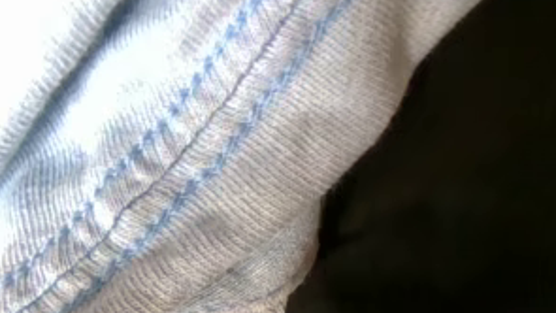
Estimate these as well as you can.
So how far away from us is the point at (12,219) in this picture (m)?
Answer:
0.087 meters
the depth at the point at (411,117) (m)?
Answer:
0.080 meters
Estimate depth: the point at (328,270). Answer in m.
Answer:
0.093 meters
